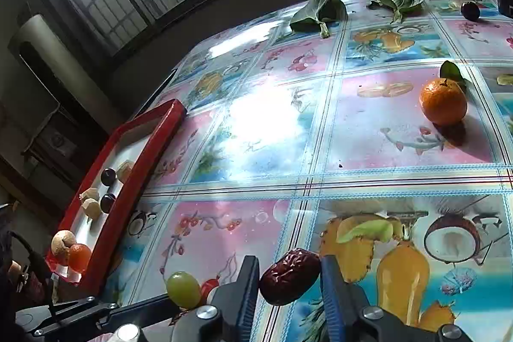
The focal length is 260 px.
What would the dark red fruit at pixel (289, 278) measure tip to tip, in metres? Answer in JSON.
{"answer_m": 0.031}

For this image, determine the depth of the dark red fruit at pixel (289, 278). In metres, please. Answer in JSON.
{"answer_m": 0.114}

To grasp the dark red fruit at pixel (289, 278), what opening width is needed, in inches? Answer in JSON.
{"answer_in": 0.8}

